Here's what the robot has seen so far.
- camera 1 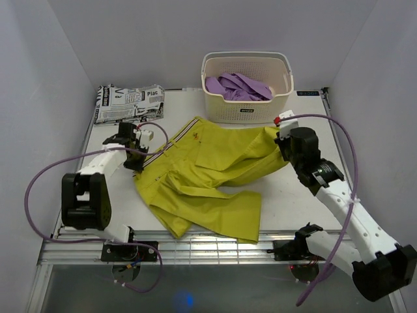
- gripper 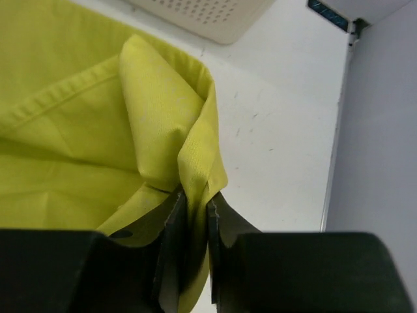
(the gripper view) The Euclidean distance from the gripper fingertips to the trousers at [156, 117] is 0.048 m.
